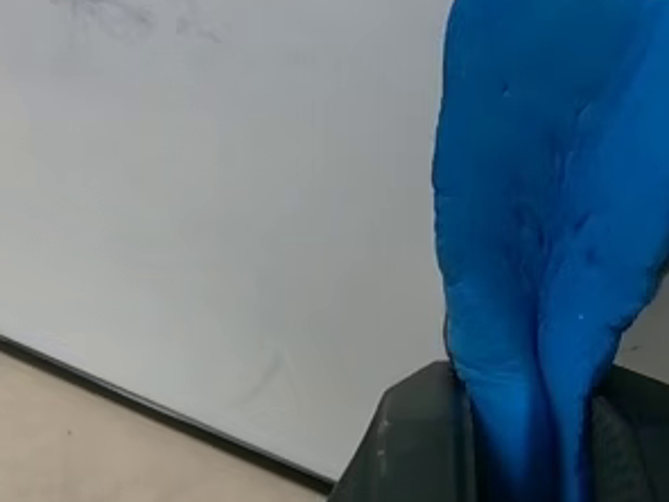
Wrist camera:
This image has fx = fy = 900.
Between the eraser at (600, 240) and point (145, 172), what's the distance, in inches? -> Around 3.5 inches.
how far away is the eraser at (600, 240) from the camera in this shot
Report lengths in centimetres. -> Looks like 8.8 centimetres.
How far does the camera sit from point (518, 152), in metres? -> About 0.093 metres.
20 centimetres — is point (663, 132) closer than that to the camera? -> yep
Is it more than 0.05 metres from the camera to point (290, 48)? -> yep
